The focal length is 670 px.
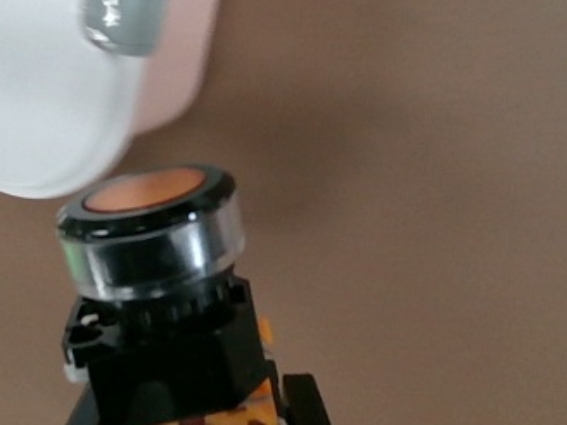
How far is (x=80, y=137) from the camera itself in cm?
30.8

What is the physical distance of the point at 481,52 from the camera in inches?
15.36

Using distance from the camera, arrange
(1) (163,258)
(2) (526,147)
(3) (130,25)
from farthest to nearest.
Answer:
(2) (526,147) > (3) (130,25) > (1) (163,258)

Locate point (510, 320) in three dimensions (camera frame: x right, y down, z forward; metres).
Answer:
(0.137, 0.065, 0.418)

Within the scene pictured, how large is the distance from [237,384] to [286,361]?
0.350m

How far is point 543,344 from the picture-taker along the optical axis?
41.5 cm

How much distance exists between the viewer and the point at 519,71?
38.6cm

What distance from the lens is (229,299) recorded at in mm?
132

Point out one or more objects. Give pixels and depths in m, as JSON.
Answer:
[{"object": "switch", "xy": [156, 266], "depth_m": 0.118}]

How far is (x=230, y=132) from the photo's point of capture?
44.8cm

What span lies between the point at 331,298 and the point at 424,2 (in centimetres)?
19.7

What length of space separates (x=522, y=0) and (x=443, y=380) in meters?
0.237

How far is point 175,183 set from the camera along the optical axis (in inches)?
5.16

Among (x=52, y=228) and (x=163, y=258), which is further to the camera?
(x=52, y=228)

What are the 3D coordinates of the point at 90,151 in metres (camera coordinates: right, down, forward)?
(-0.091, -0.029, 0.309)

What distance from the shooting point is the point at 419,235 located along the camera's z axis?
42.4 centimetres

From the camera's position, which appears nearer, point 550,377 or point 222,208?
point 222,208

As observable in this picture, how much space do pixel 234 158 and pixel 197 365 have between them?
33.4 cm
